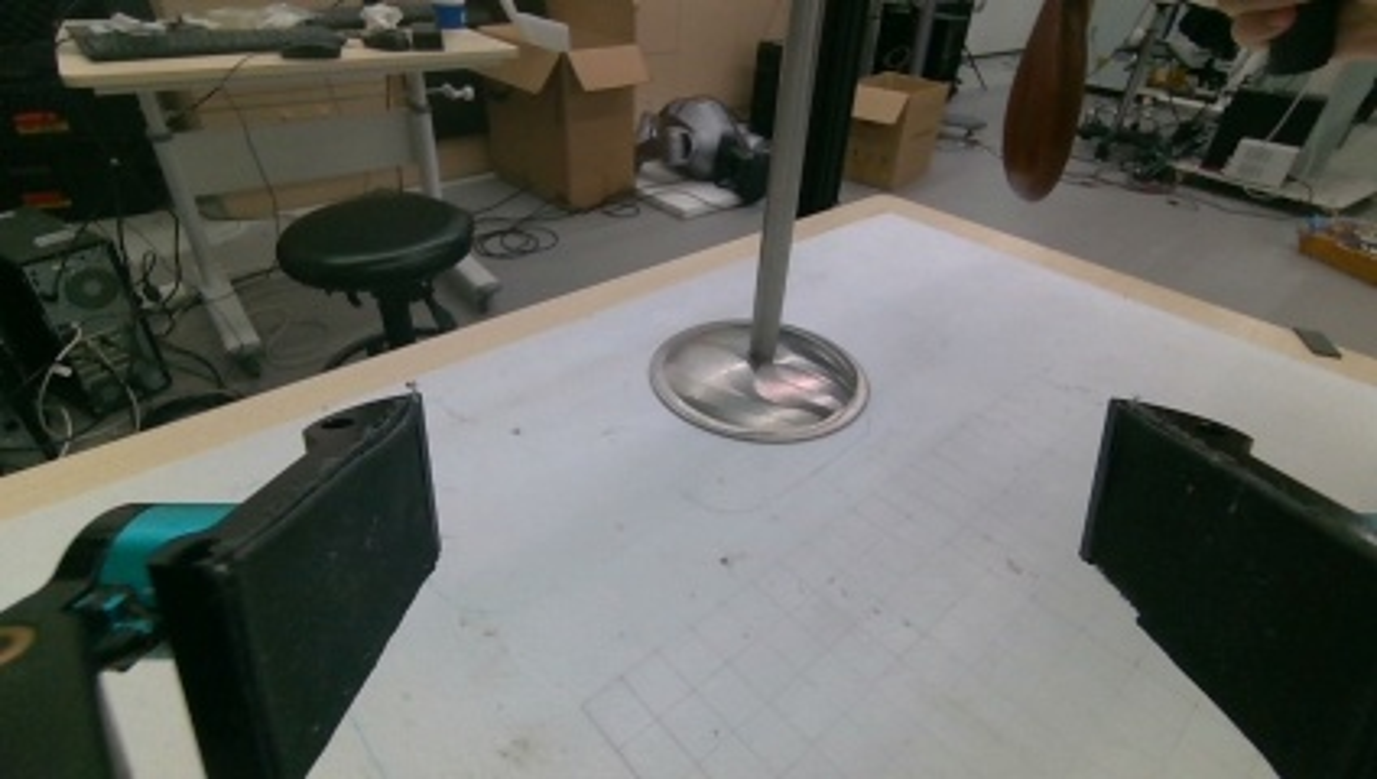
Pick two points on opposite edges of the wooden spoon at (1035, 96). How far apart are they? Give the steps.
Real size ≈ 3.6 cm
Edges: (1010, 92), (1080, 103)
Size in pixels = √((1080 − 1010)² + (103 − 92)²) = 71 px
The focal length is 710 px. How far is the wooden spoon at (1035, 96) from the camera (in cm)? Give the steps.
Depth = focal length × real size / size in pixels = 710 × 3.6 / 71 = 36.0 cm
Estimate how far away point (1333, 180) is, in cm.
304.2
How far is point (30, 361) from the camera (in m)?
1.337
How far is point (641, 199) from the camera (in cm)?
263.5
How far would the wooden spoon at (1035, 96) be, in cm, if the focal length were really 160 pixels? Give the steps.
Depth = focal length × real size / size in pixels = 160 × 3.6 / 71 = 8.1 cm
